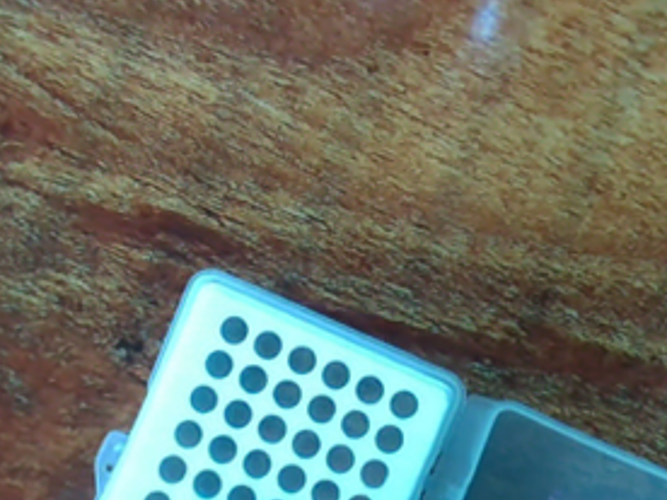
Question: At what distance from the camera does the point at (153, 59) appear?
Answer: 0.370m

Question: Quick one: depth of the point at (477, 206)?
Answer: 0.371m

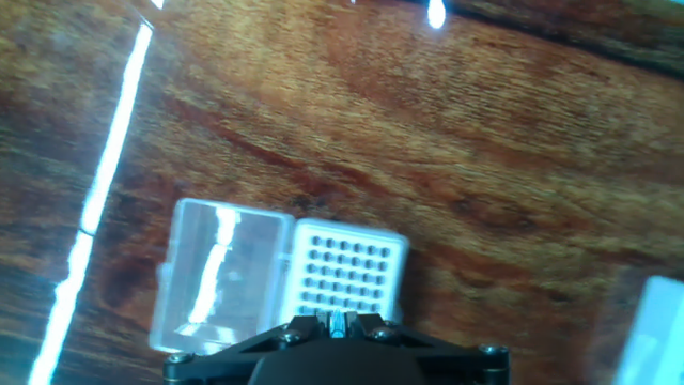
Question: At what distance from the camera does the point at (633, 180) appear?
Answer: 0.421m

Question: Quick one: depth of the point at (648, 68)?
Answer: 0.419m

